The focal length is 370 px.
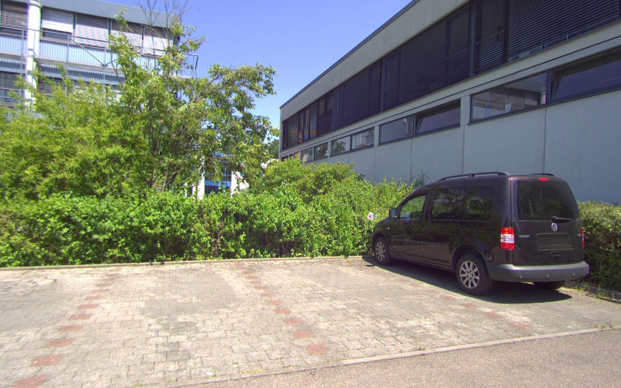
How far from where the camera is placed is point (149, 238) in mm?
7817

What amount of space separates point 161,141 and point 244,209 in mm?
3991

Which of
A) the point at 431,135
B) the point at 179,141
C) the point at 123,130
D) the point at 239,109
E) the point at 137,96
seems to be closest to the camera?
the point at 123,130

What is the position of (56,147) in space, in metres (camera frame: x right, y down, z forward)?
(-5.38, -0.95, 7.62)

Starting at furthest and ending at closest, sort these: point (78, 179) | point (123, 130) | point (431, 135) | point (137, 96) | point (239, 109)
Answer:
point (431, 135) > point (239, 109) > point (137, 96) > point (123, 130) > point (78, 179)

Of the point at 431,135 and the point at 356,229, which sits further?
the point at 431,135

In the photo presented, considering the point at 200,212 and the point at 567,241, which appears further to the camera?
the point at 200,212

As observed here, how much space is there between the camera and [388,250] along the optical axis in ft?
26.8

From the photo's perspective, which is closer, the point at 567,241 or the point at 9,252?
the point at 567,241

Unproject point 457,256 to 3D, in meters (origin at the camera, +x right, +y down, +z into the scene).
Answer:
(2.43, 1.00, 6.23)

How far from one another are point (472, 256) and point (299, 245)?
425 centimetres

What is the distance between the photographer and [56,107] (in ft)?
26.1

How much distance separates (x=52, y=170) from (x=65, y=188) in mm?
499

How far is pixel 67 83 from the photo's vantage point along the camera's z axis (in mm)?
7588

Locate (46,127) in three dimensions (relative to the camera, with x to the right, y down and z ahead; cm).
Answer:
(-559, -135, 761)

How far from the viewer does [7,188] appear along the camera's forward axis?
8348 millimetres

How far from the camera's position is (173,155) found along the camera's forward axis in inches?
348

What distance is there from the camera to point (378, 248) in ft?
28.0

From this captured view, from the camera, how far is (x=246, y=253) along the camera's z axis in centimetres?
864

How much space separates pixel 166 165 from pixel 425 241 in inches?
237

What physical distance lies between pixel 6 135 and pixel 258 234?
5.75 m

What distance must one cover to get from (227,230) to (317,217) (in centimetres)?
238

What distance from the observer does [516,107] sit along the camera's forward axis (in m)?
10.9
